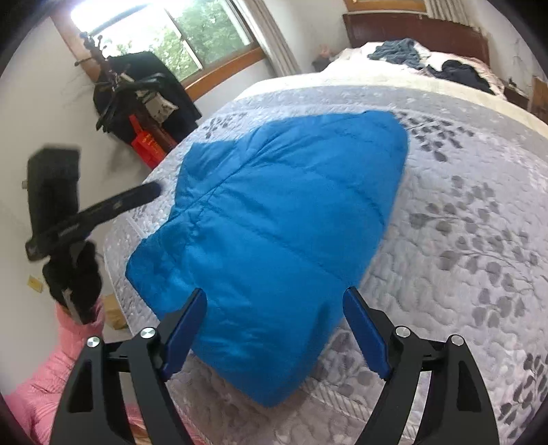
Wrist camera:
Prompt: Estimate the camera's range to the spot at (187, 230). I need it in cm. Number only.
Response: 18.0

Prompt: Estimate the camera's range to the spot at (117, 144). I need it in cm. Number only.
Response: 105.0

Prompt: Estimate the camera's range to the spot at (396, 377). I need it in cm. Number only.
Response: 4.4

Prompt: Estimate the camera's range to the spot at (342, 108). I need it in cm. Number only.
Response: 41.1

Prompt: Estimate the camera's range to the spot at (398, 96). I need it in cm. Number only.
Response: 37.0

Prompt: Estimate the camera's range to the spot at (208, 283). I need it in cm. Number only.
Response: 15.3

